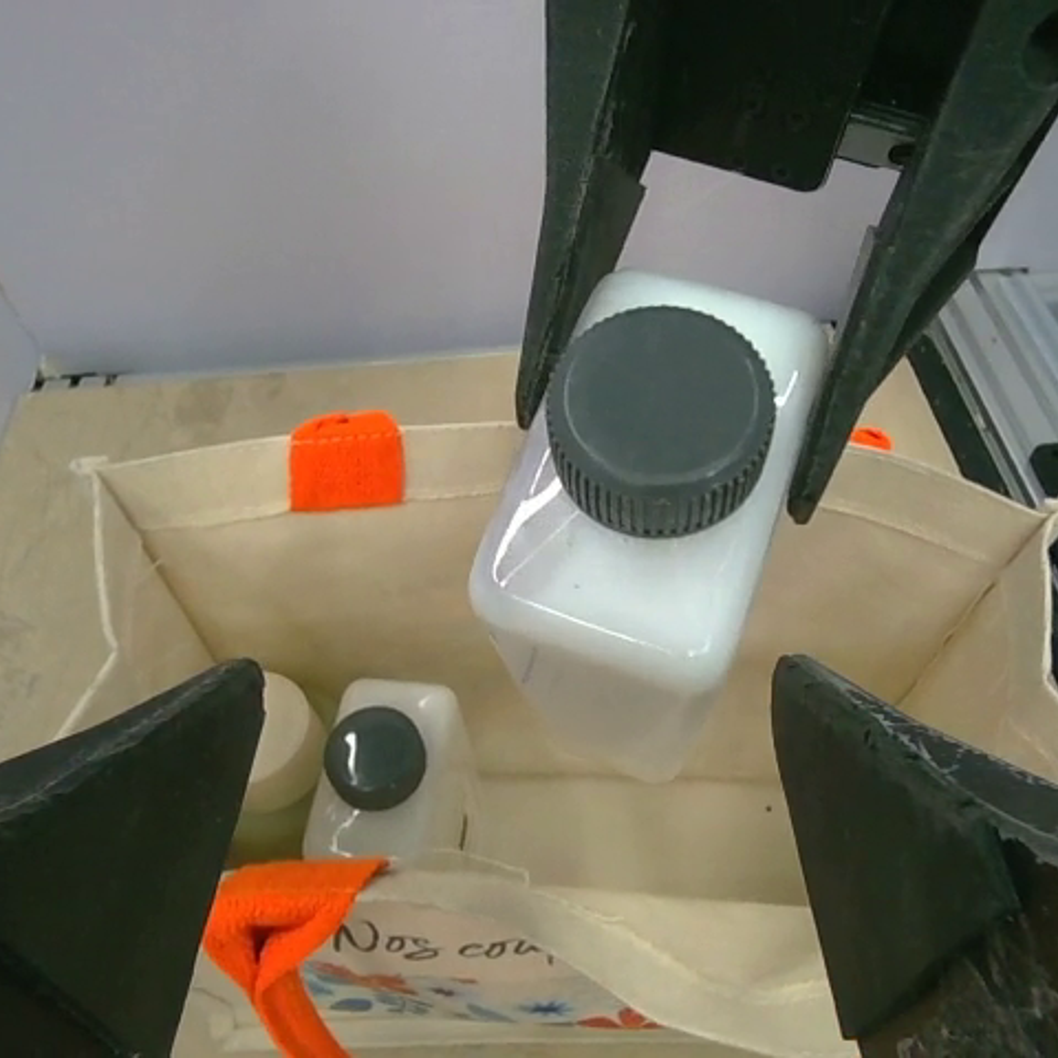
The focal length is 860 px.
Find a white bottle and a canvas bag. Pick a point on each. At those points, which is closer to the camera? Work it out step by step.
White bottle: at (627, 541), depth ~ 13.6 cm
Canvas bag: at (618, 902), depth ~ 25.8 cm
Depths: 13.6 < 25.8
Closer to the camera: white bottle
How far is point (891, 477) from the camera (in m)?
0.30
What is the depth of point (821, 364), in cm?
15.3
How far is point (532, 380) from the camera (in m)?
0.16
